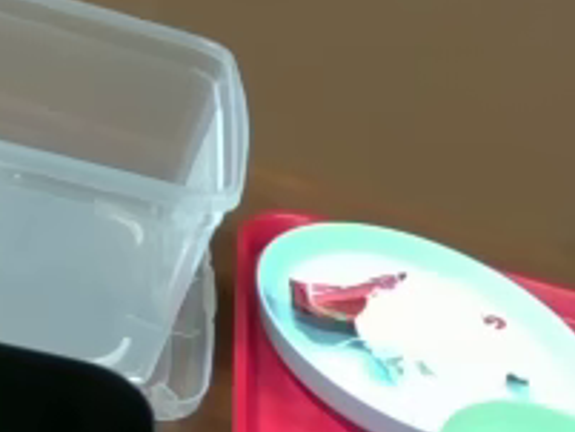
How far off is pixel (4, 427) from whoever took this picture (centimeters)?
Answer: 32.3 cm, roughly.
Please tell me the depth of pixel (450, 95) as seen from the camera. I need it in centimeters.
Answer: Close to 61.9 cm.
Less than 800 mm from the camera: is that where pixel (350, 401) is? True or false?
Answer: True.
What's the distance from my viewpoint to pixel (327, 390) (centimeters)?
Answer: Roughly 40.9 cm from the viewpoint.
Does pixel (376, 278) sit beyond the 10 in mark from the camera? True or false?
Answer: True.
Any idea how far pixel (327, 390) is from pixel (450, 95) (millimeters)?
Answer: They're about 276 mm apart.
